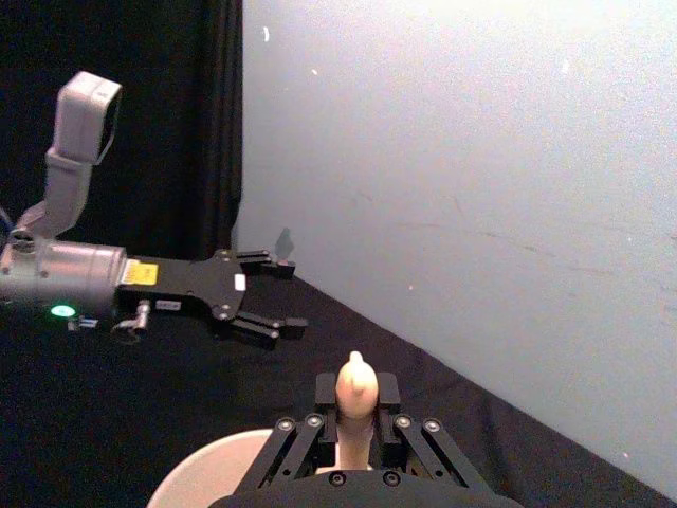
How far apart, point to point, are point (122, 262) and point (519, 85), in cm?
42.5
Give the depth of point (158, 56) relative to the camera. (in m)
0.859
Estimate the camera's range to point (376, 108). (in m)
0.607
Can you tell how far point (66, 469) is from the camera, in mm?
310
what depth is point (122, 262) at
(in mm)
324
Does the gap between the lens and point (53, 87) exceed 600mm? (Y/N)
Y
